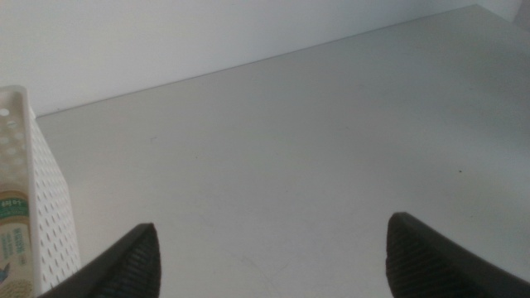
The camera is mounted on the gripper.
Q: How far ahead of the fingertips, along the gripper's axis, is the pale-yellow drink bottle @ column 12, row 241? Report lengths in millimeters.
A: approximately 196 millimeters
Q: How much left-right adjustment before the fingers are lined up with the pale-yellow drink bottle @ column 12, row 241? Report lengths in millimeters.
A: left by 238 millimeters
